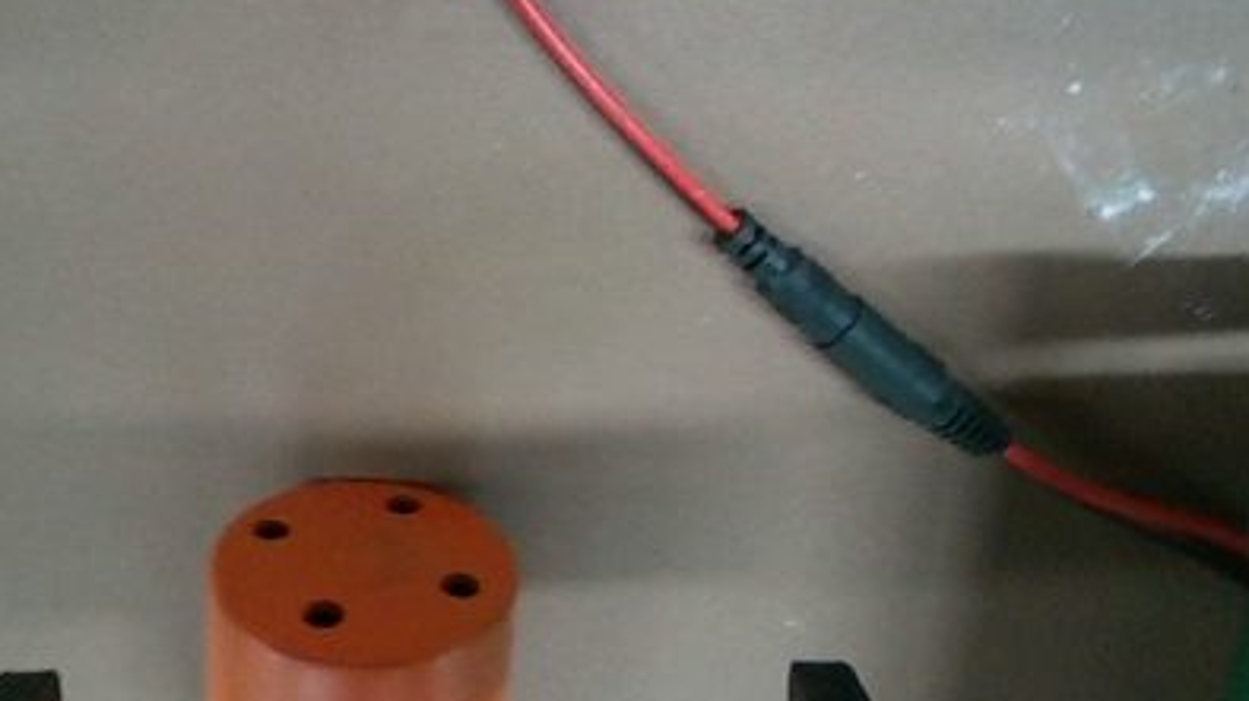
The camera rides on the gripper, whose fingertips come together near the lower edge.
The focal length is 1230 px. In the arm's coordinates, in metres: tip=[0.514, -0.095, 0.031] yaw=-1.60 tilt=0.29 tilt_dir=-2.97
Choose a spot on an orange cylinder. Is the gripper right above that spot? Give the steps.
Orange cylinder: pixel (362, 594)
Spot straight below the gripper: (433, 694)
Gap right in the picture: about -0.009 m
Gap up in the picture: about 0.008 m
Picture right, in the arm's axes = (cos(yaw), sin(yaw)) = (cos(-1.60), sin(-1.60)) = (-0.029, -1.000)
Picture up, in the arm's axes = (-sin(yaw), cos(yaw)) = (1.000, -0.029)
Move = gap right * picture right + gap up * picture up = -0.009 * (-0.029, -1.000) + 0.008 * (1.000, -0.029) = (0.008, 0.009) m
New position = tip + move = (0.514, -0.095) + (0.008, 0.009) = (0.522, -0.086) m
Length of the move = sqrt(0.008^2 + 0.009^2) = 0.012 m
Lined up (within 0.02 m)? 0.012 < 0.02, so yes
